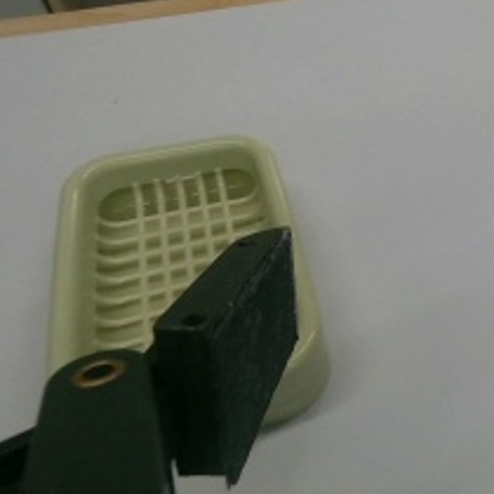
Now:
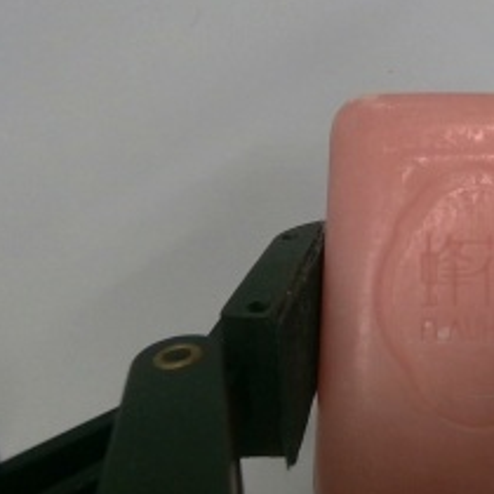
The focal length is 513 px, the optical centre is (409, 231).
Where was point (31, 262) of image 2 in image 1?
[383, 272]
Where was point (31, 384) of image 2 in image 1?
[385, 352]
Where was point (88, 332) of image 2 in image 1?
[423, 326]
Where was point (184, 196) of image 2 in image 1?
[487, 252]
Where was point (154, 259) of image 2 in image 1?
[468, 288]
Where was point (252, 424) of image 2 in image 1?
on the gripper
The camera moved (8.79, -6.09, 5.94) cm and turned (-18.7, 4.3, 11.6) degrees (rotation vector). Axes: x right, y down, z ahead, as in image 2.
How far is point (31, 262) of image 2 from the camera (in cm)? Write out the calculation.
In image 1: (383, 272)
Lens distortion: small
With the camera's turn undone = (383, 272) rotated by (18.7, -4.3, -11.6) degrees = (335, 111)
Shift in x = 335 - 31 = 304 px
Pixels from centre = 335 - 409 = -74 px
Depth = (focal length × move right - pixels from centre × move ahead) / shift = (513 × 8.79 - (-74) × 5.94) / 304 = (4509.27 - (-439.56)) / 304 = 4948.83 / 304 = 16.3 cm
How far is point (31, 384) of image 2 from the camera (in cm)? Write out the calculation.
In image 1: (385, 352)
Lens distortion: small
With the camera's turn undone = (385, 352) rotated by (18.7, -4.3, -11.6) degrees = (355, 190)
Shift in x = 355 - 31 = 324 px
Pixels from centre = 355 - 409 = -54 px
Depth = (focal length × move right - pixels from centre × move ahead) / shift = (513 × 8.79 - (-54) × 5.94) / 324 = (4509.27 - (-320.76)) / 324 = 4830.03 / 324 = 14.9 cm
